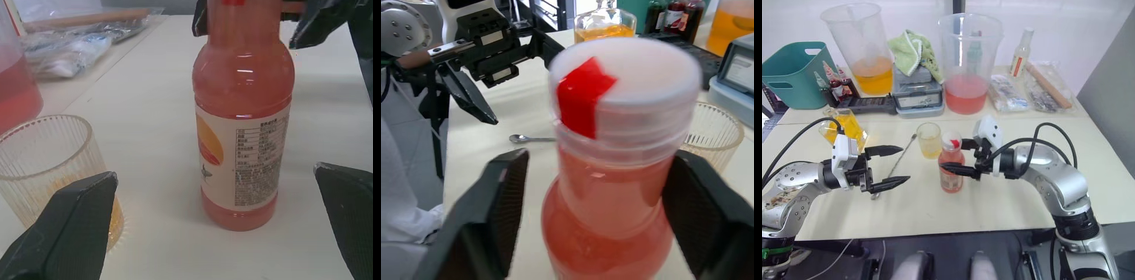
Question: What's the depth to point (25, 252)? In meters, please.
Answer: 0.058

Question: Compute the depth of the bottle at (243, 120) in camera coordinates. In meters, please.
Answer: 0.173

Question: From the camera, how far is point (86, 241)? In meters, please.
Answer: 0.071

